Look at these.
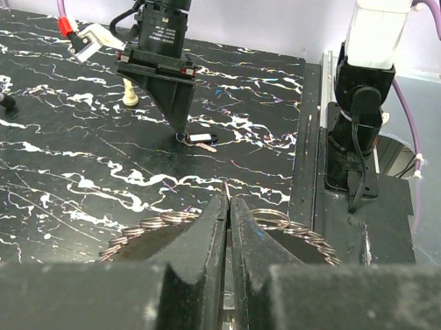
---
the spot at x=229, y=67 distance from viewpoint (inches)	25.7
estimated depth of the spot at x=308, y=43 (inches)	27.9
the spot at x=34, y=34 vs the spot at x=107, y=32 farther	spot at x=34, y=34
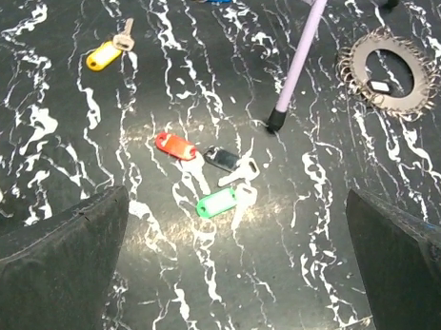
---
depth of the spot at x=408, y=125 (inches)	20.5
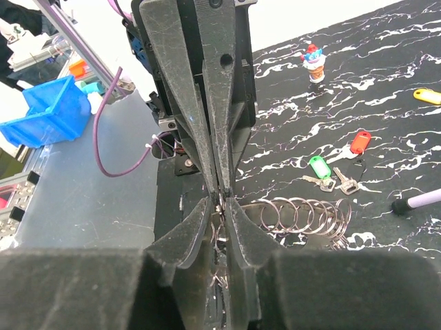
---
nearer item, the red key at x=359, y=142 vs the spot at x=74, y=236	red key at x=359, y=142
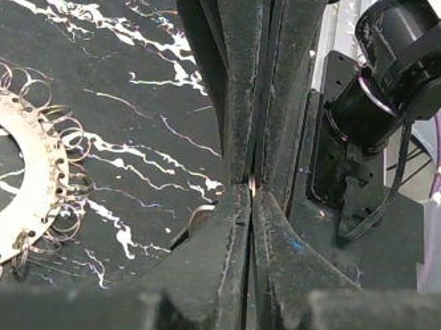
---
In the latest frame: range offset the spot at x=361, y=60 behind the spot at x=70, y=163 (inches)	7.9
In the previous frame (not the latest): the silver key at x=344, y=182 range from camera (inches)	16.7
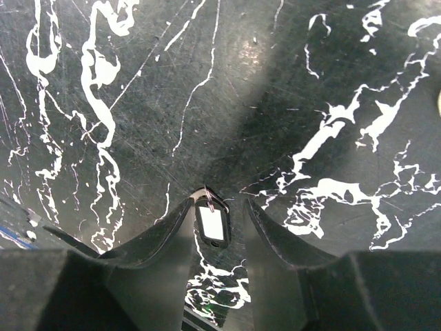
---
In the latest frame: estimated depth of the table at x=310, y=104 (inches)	4.5
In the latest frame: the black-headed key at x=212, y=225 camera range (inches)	7.0
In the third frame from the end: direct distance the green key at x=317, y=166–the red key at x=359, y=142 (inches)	3.2
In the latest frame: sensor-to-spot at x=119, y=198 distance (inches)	8.1
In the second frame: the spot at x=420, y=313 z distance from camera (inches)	3.5
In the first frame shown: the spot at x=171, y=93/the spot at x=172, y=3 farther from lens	spot at x=171, y=93
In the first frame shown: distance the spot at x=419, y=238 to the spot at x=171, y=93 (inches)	14.1
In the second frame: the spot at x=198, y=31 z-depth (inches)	19.8
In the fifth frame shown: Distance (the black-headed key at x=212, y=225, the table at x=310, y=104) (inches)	4.0
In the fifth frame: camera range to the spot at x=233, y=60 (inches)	4.6
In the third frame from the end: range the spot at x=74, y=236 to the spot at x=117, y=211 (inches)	4.2
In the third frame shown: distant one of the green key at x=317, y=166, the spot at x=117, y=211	spot at x=117, y=211
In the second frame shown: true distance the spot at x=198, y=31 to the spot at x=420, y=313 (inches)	18.7
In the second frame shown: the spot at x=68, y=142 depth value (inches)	16.2
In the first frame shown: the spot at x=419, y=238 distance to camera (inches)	16.0
